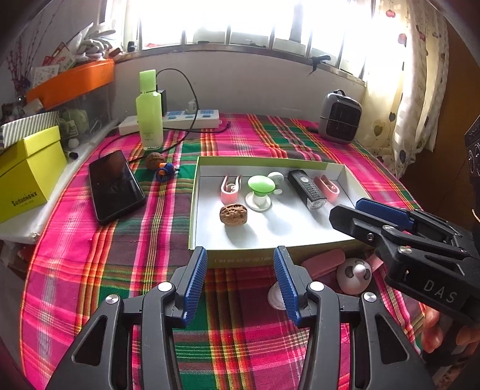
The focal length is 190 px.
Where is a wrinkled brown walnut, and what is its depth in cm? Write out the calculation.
Location: (232, 214)
Edges: (219, 214), (247, 214)
Span in pixels = 247 - 219 = 28 px
Real span ≈ 2.9 cm
Distance from the camera = focal length · real span / span in pixels = 190 · 2.9 / 28 = 19.7 cm
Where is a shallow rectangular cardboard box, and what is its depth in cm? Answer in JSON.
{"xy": [287, 224], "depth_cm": 21.8}
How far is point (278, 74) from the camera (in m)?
0.492
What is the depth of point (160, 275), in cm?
15.7
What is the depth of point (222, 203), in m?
0.231
